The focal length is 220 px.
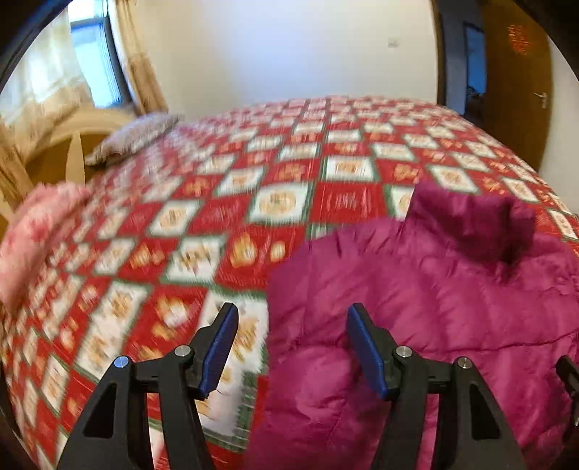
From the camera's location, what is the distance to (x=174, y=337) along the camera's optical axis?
0.613 ft

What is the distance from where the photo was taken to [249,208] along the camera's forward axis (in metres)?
0.30

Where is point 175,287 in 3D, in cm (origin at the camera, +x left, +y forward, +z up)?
(13.7, 23.4, -4.6)

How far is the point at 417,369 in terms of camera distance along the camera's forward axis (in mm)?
61

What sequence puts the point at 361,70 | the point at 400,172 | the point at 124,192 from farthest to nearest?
1. the point at 361,70
2. the point at 124,192
3. the point at 400,172

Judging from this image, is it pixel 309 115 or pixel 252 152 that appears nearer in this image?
pixel 252 152

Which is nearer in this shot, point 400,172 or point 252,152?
point 400,172

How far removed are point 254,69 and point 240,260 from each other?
6.180 ft

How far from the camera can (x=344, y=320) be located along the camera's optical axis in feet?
0.47

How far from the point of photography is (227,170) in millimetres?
422

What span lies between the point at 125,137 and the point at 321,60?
5.016ft

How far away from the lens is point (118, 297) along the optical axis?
23.1cm

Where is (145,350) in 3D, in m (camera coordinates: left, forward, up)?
(0.153, 0.178, -0.106)

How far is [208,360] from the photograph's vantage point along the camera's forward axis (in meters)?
0.07

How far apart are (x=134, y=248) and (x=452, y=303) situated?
0.42 m

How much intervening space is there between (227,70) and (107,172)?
1324mm

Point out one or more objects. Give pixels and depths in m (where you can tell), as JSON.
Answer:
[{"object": "magenta puffer jacket", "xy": [434, 297]}, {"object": "darker fur-trimmed hood", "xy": [481, 224], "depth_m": 0.151}, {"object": "grey pillow", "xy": [133, 137], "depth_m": 0.815}]

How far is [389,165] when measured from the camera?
33.9 cm
